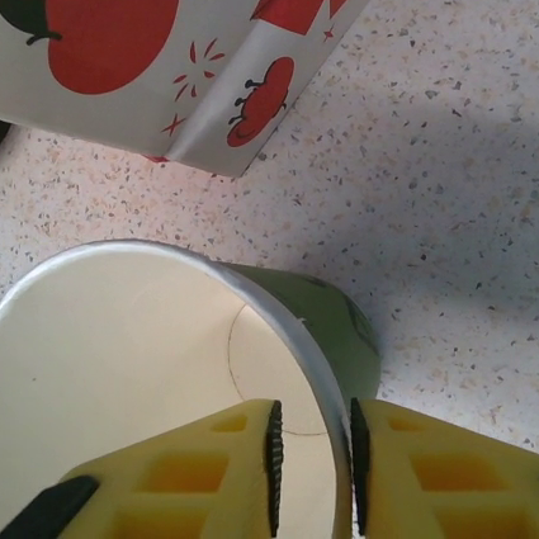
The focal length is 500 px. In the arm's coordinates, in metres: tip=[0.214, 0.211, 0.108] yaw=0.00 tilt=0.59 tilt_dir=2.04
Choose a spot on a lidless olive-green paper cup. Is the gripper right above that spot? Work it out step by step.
Lidless olive-green paper cup: pixel (131, 363)
Going straight down, the gripper lands at: (393, 345)
Offset right in the image: about -0.069 m
Offset up in the image: about 0.001 m
Image right, in the arm's axes = (cos(yaw), sin(yaw)) = (cos(0.00), sin(0.00)) = (1.000, 0.000)
Image up, in the arm's axes = (-sin(yaw), cos(yaw)) = (0.000, 1.000)
Move = offset right * image right + offset up * image up = -0.069 * (1.000, 0.000) + 0.001 * (0.000, 1.000) = (-0.069, 0.001) m
New position = tip + move = (0.214, 0.211) + (-0.069, 0.001) = (0.145, 0.212) m
Length of the move = sqrt((-0.069)^2 + 0.001^2) = 0.069 m
Lined up (within 0.02 m)? 0.069 >= 0.02, so no
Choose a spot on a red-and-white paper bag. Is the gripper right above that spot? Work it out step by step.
Red-and-white paper bag: pixel (156, 45)
Going straight down, the gripper lands at: (393, 345)
Offset right in the image: about -0.041 m
Offset up in the image: about 0.083 m
Image right, in the arm's axes = (cos(yaw), sin(yaw)) = (cos(0.00), sin(0.00)) = (1.000, 0.000)
Image up, in the arm's axes = (-sin(yaw), cos(yaw)) = (0.000, 1.000)
Move = offset right * image right + offset up * image up = -0.041 * (1.000, 0.000) + 0.083 * (0.000, 1.000) = (-0.041, 0.083) m
New position = tip + move = (0.214, 0.211) + (-0.041, 0.083) = (0.173, 0.294) m
Length of the move = sqrt((-0.041)^2 + 0.083^2) = 0.093 m
Lined up (within 0.02 m)? 0.093 >= 0.02, so no
